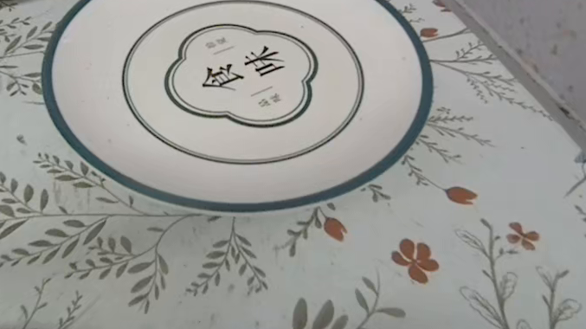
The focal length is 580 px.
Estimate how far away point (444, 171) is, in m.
0.249
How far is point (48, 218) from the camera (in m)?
0.230
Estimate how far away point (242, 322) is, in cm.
20.0
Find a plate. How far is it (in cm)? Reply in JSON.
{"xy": [233, 78], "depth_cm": 28.4}
